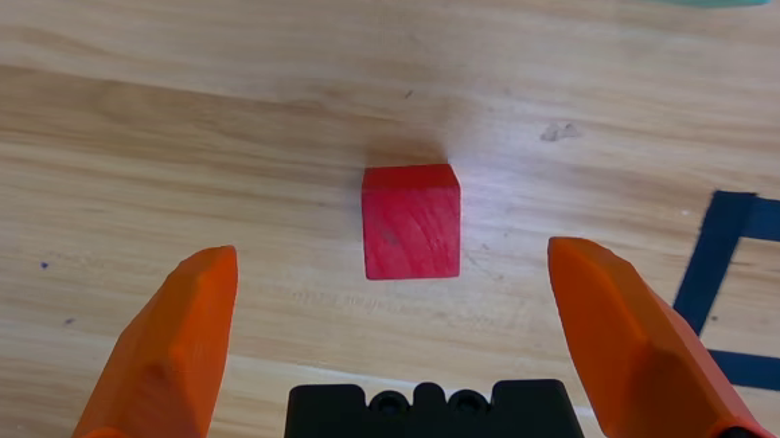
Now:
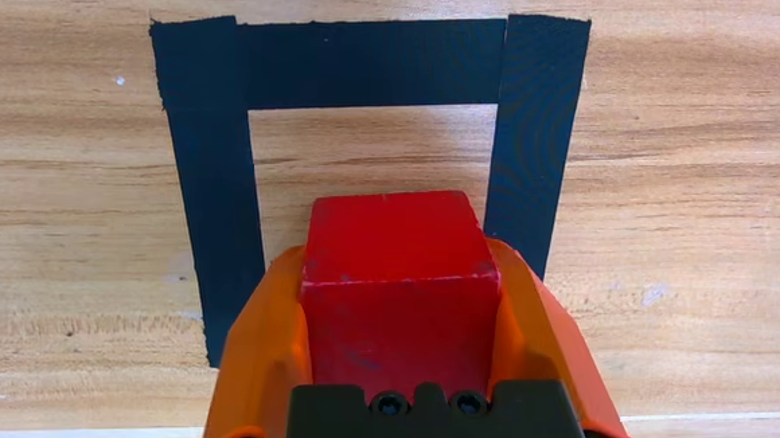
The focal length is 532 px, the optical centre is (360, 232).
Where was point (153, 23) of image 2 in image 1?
[717, 190]
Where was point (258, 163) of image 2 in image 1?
[733, 263]
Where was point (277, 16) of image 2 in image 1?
[778, 197]
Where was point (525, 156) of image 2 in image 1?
out of view
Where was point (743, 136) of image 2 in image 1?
out of view
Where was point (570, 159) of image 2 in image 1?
out of view
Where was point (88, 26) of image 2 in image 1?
[684, 186]
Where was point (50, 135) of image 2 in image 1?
[634, 232]
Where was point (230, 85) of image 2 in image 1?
[738, 224]
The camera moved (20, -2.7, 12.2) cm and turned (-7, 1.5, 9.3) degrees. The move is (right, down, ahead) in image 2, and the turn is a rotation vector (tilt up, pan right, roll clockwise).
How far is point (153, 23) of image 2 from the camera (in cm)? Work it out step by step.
In image 1: (717, 190)
Lens distortion: small
Without the rotation = (717, 190) rotated by (7, -1.5, -9.3) degrees = (689, 68)
Shift in x = 689 - 153 = 536 px
Pixels from centre = 689 - 360 = 329 px
Depth = (focal length * move right - pixels from centre * move ahead) / shift = (532 * 20 - 329 * 12.2) / 536 = (10640 - 4013.8) / 536 = 6626.2 / 536 = 12.4 cm
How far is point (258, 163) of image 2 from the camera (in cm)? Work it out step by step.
In image 1: (733, 263)
Lens distortion: small
Without the rotation = (733, 263) rotated by (7, -1.5, -9.3) degrees = (710, 139)
Shift in x = 710 - 258 = 452 px
Pixels from centre = 710 - 360 = 350 px
Depth = (focal length * move right - pixels from centre * move ahead) / shift = (532 * 20 - 350 * 12.2) / 452 = (10640 - 4270) / 452 = 6370 / 452 = 14.1 cm
